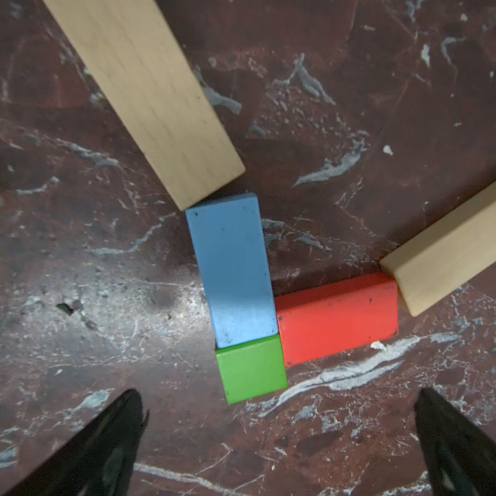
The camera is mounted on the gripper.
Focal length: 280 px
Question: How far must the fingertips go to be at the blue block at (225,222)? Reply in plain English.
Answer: From the fingertips, the distance to the blue block at (225,222) comes to 64 mm.

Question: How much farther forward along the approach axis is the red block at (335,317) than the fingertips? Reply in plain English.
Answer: The forward distance from the fingertips along the gripper's pointing direction to the red block at (335,317) is 43 mm.

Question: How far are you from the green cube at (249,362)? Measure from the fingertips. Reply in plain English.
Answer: The green cube at (249,362) lies roughly 38 mm from the fingertips.

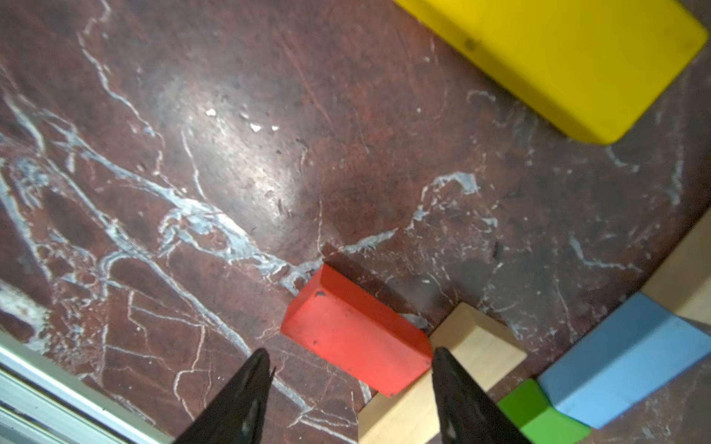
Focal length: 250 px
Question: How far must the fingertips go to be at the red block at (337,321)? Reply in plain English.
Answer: From the fingertips, the distance to the red block at (337,321) comes to 14 mm.

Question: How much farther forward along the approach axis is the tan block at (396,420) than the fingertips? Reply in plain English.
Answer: The forward distance from the fingertips along the gripper's pointing direction to the tan block at (396,420) is 5 mm.

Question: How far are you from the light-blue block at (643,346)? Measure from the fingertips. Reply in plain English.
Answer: The light-blue block at (643,346) lies roughly 117 mm from the fingertips.

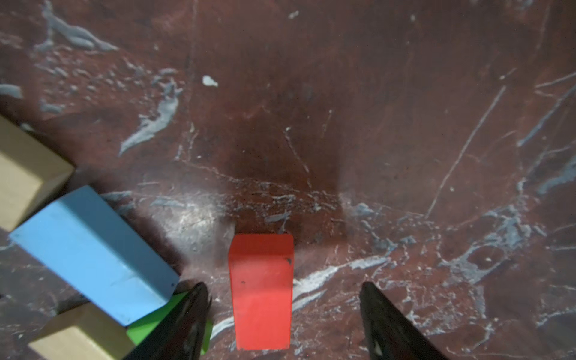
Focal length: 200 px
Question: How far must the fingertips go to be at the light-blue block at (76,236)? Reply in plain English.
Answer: From the fingertips, the distance to the light-blue block at (76,236) comes to 89 mm.

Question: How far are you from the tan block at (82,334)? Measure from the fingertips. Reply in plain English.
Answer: The tan block at (82,334) lies roughly 105 mm from the fingertips.

